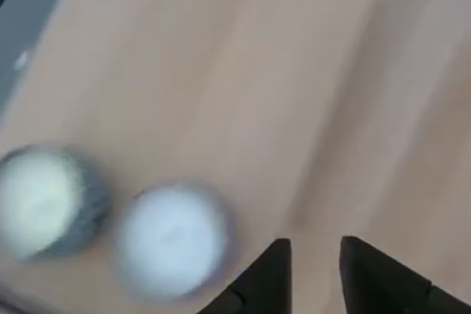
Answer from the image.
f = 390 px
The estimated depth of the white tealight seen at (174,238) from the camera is 192 millimeters.
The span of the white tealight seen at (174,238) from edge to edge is 55 millimeters.
